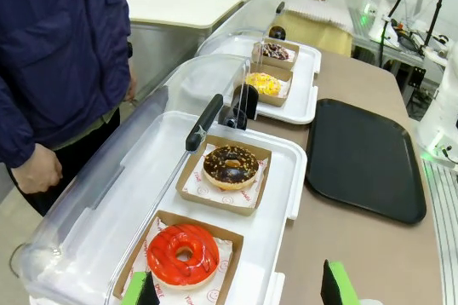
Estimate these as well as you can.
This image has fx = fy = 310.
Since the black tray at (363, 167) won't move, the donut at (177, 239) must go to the right in the image to meet it.
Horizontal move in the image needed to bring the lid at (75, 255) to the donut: right.
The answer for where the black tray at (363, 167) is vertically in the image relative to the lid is up.
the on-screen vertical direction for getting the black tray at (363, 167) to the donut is down
